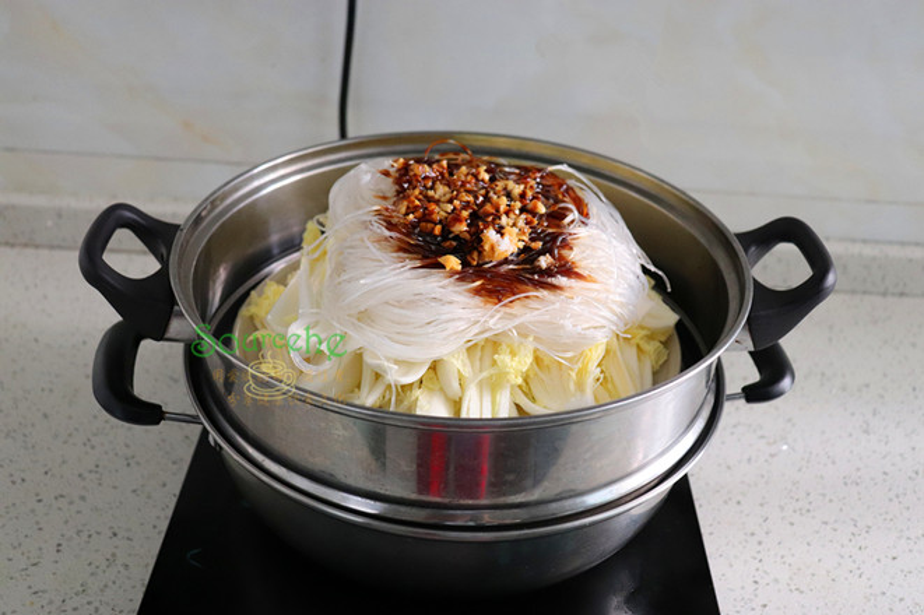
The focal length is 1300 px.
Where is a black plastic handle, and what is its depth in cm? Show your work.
Pixel: (123, 288)
Opposite edges: (111, 206), (155, 338)
Size in the image = sqrt((155 - 111)**2 + (338 - 206)**2) = 139 px
Real size ~ 7.3 cm
Depth = focal length * real size / size in the image = 1300 * 7.3 / 139 = 68.3 cm
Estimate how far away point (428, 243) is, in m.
0.728
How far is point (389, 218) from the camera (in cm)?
73.9
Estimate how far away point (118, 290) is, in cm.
66.4
